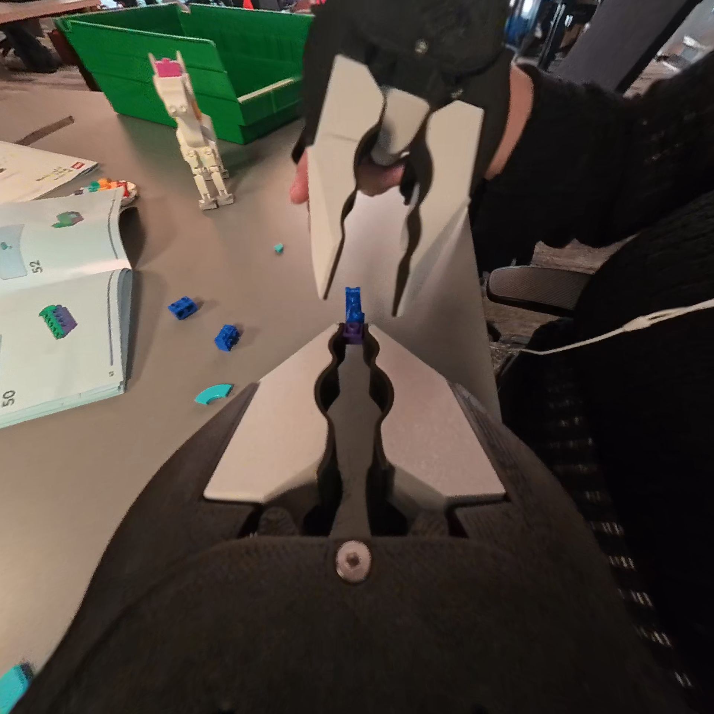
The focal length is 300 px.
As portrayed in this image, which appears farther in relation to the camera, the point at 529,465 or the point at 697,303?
the point at 697,303

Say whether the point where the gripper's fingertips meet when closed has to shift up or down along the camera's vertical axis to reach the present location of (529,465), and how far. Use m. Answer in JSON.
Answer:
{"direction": "down", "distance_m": 0.041}

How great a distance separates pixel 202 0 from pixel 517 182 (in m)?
5.331

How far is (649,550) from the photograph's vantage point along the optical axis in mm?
140

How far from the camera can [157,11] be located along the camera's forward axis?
1.581ft

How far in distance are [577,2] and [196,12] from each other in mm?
4418

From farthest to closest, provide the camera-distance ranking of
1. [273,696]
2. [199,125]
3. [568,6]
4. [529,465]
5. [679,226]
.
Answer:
[568,6] → [199,125] → [679,226] → [529,465] → [273,696]

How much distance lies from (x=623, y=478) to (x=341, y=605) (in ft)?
0.598

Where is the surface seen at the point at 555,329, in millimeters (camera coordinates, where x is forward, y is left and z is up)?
(280, -185, 26)

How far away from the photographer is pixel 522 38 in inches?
149.75

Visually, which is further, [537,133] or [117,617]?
[537,133]

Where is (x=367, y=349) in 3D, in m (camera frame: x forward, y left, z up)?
(0.127, -0.005, 0.003)

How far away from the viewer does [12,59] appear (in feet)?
11.180

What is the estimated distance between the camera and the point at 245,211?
31.5 centimetres

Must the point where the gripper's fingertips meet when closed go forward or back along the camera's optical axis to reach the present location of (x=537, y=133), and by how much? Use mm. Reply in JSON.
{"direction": "forward", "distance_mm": 75}

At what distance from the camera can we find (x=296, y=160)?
0.894 ft

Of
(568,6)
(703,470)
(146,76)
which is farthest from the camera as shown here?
(568,6)

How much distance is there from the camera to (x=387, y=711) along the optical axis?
0.037 m

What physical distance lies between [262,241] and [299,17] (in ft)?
1.356

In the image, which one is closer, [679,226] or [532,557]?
[532,557]

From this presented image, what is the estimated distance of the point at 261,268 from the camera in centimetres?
26.2

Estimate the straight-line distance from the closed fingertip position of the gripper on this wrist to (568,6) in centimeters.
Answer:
483.1

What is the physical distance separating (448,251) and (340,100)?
0.574 ft

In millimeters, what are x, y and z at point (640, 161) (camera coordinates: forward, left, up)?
(234, -221, 153)

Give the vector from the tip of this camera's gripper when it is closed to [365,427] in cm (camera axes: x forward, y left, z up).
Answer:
(2.5, -0.5, -5.7)

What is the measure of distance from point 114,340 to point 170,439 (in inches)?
3.37

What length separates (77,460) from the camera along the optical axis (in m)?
0.163
